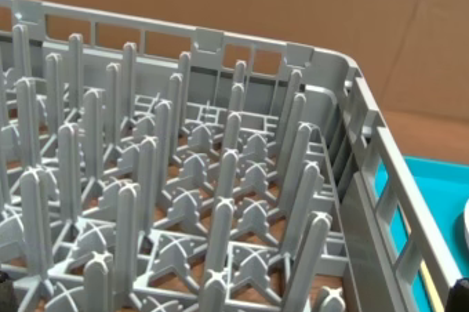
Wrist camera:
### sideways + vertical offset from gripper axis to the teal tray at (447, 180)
Move the gripper 22.3 centimetres right and 17.1 centimetres down.

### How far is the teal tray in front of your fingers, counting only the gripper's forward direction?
32.7 centimetres.

